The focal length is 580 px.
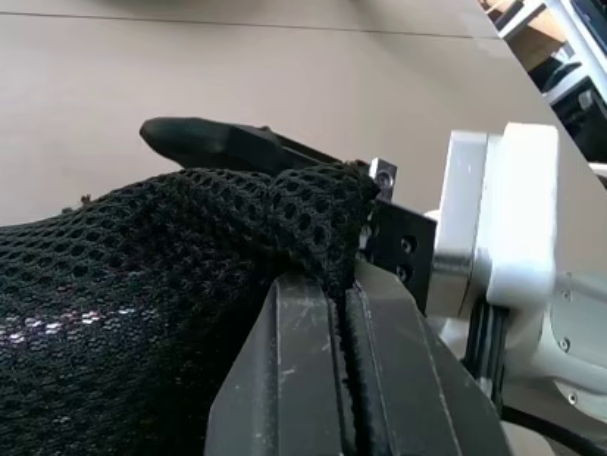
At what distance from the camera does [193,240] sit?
10.5cm

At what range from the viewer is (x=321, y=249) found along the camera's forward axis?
89 millimetres

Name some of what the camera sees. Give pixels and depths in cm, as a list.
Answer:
- pouch (25, 337): 10.1 cm

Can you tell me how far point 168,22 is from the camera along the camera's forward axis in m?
0.297

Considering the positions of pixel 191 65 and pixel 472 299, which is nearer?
pixel 472 299

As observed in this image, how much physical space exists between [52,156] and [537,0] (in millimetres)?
1354

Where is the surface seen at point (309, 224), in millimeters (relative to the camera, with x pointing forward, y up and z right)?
(94, 1, 1)

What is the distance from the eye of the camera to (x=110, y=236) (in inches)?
4.32

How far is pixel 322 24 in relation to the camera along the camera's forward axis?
405 millimetres

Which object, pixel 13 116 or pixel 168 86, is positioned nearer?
pixel 13 116

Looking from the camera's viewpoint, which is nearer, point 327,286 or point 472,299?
point 327,286

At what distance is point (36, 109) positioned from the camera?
8.57 inches

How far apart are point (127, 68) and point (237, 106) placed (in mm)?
61

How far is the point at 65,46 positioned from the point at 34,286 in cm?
17.0

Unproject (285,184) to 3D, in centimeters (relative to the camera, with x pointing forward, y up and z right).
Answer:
(10.1, 0.8, -0.3)

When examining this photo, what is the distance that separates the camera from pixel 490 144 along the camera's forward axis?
15.2cm

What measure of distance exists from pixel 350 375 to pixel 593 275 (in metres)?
0.184

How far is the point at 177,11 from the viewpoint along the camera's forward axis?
0.307 m
